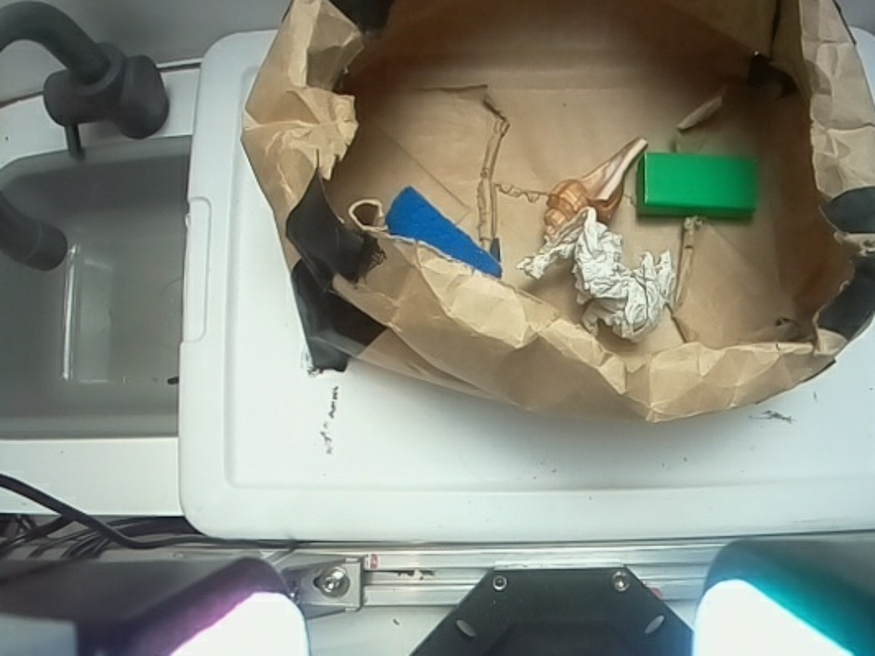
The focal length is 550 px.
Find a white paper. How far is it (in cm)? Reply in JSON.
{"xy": [629, 300], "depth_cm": 26.0}
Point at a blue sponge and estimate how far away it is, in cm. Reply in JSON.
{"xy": [413, 219], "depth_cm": 27.7}
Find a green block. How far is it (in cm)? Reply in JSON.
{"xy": [680, 184], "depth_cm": 28.4}
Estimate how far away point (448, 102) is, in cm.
30.5
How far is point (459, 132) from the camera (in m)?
0.304
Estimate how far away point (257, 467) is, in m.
0.292
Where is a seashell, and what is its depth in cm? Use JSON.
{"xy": [599, 189], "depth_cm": 28.4}
